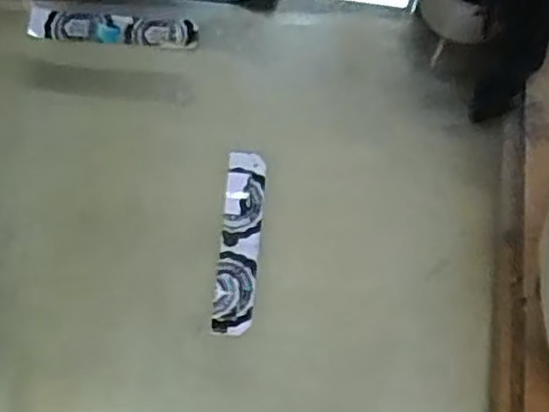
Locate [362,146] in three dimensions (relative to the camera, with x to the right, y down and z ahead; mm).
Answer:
(80, -54, 641)

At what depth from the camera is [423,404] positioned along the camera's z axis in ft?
1.85

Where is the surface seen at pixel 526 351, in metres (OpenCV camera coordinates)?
(0.197, 0.115, 0.547)

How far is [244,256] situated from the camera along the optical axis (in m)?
0.57

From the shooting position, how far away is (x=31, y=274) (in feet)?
1.93

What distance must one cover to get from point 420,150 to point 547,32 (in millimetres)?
147

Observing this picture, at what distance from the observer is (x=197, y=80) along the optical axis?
665 mm

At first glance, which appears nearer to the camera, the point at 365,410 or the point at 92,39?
the point at 365,410

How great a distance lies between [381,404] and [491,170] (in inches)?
8.85

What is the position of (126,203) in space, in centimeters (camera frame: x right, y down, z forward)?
(-13.7, -0.2, 62.8)

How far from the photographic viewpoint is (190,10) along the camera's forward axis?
657 mm

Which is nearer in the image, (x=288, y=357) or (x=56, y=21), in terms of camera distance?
(x=288, y=357)

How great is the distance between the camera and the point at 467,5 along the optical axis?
600mm

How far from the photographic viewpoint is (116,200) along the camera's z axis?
2.063ft

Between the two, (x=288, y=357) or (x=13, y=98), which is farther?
(x=13, y=98)

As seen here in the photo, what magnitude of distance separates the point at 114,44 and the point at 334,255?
11.05 inches

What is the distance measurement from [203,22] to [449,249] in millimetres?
308

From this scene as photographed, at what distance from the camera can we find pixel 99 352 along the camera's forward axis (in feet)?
1.86

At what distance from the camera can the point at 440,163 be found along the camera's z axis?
2.050ft

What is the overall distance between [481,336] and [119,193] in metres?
0.34

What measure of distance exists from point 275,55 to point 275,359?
0.29 m
